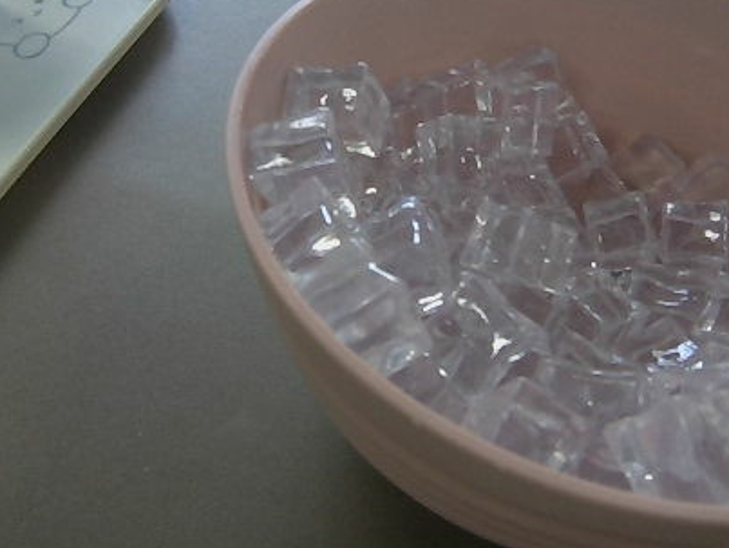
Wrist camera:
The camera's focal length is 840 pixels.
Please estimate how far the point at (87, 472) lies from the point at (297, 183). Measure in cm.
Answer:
10.6 centimeters.
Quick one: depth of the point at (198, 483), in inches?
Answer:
9.7 inches.
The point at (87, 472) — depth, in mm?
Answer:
246 millimeters.
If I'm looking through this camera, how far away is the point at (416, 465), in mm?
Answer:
169 millimeters.
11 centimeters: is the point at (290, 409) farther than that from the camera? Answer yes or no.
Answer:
Yes.
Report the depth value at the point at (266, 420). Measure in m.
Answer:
0.261 meters.
